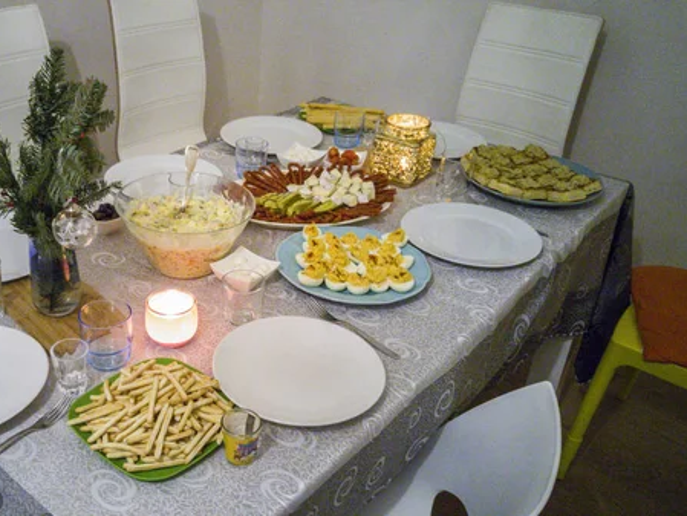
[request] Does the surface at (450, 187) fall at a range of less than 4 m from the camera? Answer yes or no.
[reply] Yes
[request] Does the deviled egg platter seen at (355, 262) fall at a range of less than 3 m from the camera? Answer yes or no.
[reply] Yes
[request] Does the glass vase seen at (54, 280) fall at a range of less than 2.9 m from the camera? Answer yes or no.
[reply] Yes
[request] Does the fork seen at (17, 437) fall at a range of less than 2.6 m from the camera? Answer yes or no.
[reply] Yes
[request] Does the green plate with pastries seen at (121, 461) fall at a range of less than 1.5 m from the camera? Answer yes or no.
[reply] Yes
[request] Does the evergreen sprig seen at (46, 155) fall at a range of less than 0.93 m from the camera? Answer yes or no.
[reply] No
